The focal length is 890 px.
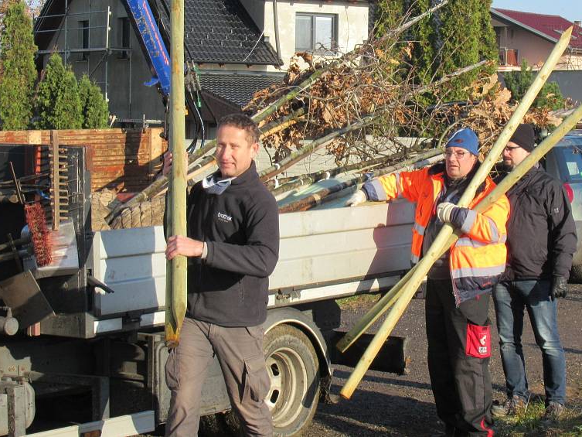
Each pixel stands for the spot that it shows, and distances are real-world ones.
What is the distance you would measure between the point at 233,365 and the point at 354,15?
27712 millimetres

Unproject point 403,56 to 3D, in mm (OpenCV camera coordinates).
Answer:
(1206, -1738, 9528)

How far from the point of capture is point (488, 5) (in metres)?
30.5

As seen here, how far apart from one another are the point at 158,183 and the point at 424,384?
2871 millimetres

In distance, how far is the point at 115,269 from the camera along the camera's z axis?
15.7ft

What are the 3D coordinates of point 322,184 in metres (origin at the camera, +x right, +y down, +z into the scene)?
(0.26, -0.28, 7.23)

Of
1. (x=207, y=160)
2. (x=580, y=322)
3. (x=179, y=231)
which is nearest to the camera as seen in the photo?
(x=179, y=231)

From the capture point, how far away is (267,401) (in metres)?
5.89

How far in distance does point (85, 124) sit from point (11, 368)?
1798 centimetres

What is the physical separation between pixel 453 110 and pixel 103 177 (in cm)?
995

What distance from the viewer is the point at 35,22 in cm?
3231

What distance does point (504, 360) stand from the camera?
258 inches

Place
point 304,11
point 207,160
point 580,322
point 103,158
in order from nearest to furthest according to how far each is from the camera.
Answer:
point 207,160 < point 580,322 < point 103,158 < point 304,11

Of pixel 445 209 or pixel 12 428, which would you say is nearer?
pixel 12 428

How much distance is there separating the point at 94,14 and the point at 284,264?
87.5 ft

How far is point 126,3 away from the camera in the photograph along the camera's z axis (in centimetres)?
1602

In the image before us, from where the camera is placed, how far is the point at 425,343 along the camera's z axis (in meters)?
9.35

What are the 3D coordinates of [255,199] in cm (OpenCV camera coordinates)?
(-18, -9, 446)

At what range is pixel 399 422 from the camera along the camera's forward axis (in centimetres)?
656

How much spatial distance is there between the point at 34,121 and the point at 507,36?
37.6 m

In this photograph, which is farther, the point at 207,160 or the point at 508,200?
the point at 207,160

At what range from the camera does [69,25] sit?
31.5m
